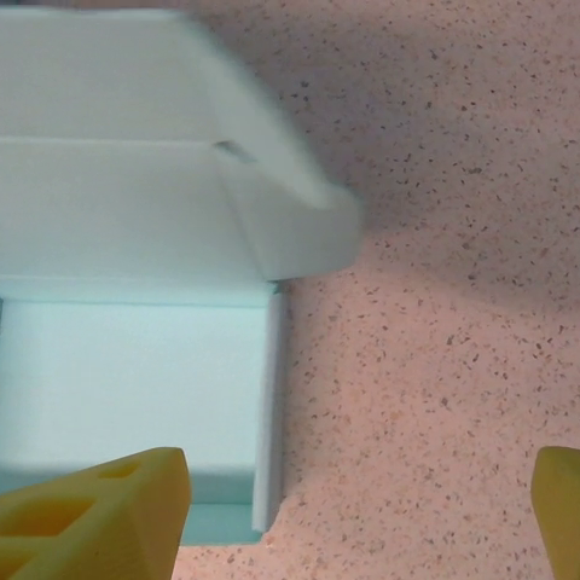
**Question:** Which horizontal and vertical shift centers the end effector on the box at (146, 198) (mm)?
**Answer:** 61 to the left; 37 up

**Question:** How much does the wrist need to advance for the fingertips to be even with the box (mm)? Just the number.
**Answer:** 66

